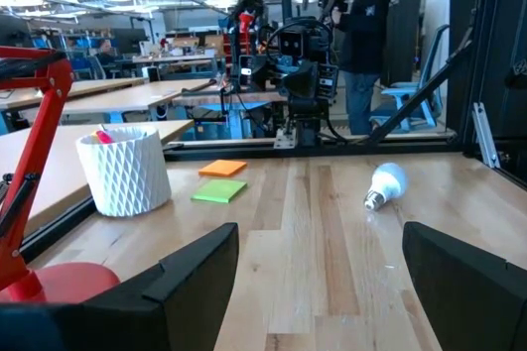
If the gripper were to line up with the white lightbulb, would it shift left or right?
right
Please estimate how far the white lightbulb lies ahead of the gripper tips along its pointing axis. Give it in centimeters.
36.7
